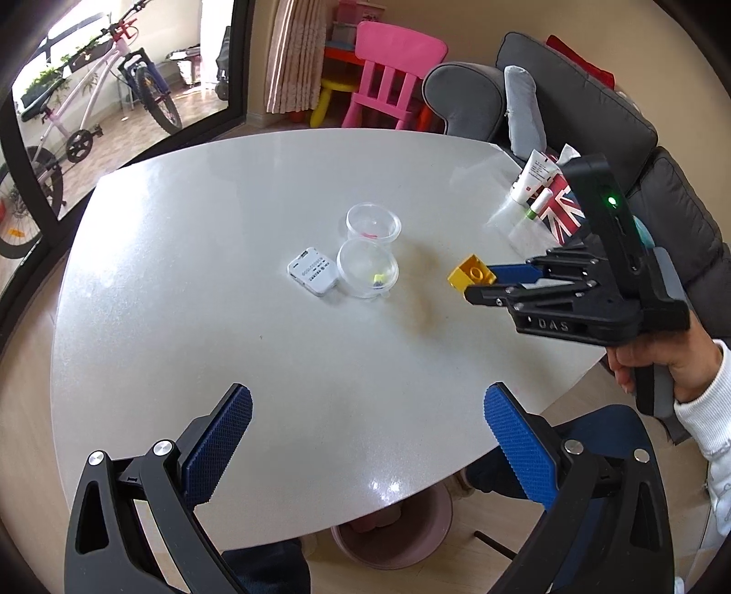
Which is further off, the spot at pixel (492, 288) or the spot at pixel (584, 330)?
spot at pixel (492, 288)
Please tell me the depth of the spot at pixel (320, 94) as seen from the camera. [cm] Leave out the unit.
108.0
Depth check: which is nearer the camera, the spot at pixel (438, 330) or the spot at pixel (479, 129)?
spot at pixel (438, 330)
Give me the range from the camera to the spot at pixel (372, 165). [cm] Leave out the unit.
39.3
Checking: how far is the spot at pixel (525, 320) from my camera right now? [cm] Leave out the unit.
15.7
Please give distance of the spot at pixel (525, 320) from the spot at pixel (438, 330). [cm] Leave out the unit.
12.3
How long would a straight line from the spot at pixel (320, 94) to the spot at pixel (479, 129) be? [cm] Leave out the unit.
92.3
